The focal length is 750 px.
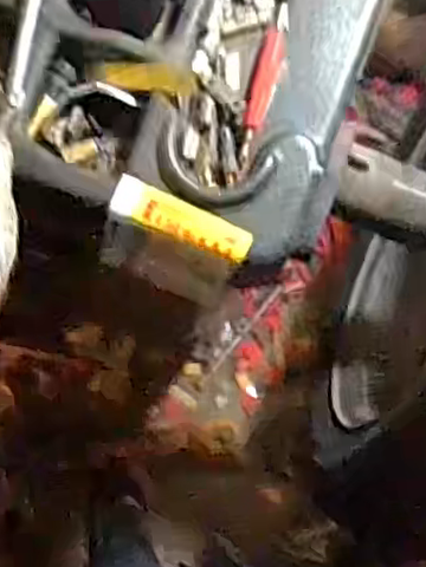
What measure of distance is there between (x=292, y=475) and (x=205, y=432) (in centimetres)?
22.9

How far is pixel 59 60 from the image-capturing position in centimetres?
59.6

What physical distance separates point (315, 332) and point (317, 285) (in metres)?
0.09

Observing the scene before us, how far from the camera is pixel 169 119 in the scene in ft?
1.88

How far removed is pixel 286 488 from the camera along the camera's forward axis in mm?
1344

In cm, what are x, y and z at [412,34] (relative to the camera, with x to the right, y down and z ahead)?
(31.8, -38.5, 132.3)

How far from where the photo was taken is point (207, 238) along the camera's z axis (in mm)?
558

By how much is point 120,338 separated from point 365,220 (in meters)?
0.70

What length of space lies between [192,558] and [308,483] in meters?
0.26

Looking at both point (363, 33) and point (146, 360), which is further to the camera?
point (146, 360)

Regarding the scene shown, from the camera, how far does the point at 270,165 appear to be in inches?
22.52

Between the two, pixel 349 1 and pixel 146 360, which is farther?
pixel 146 360

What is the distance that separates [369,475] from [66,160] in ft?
3.20

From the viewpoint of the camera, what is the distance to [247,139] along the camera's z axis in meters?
0.59

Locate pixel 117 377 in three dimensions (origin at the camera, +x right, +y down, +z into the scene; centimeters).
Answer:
(-17.2, 17.2, 133.5)

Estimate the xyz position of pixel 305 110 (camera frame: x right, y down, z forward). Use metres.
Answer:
(0.068, -0.123, 0.598)

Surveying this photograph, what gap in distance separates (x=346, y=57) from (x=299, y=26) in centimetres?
4.1

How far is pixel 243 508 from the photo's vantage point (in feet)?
4.30

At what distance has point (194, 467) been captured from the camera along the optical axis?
4.355 ft

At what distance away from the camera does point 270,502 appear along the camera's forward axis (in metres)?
1.32
